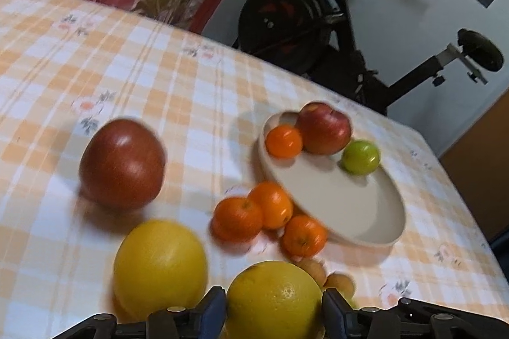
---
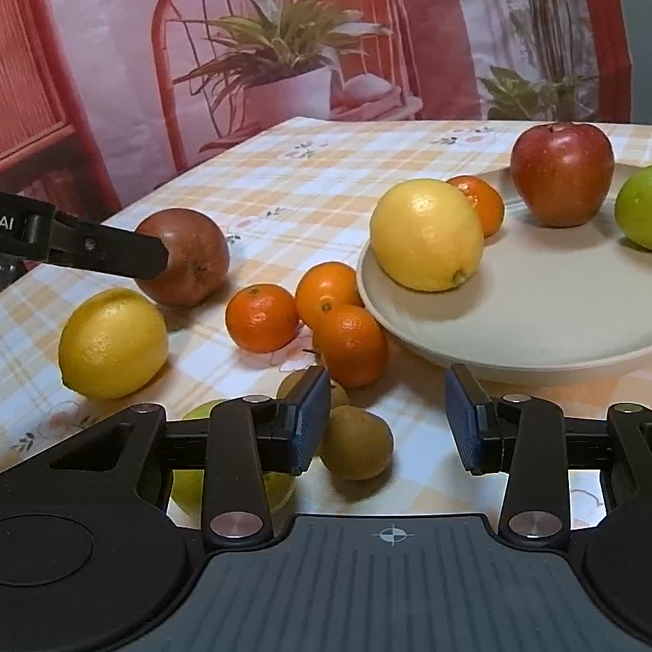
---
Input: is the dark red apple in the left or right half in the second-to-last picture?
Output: Left
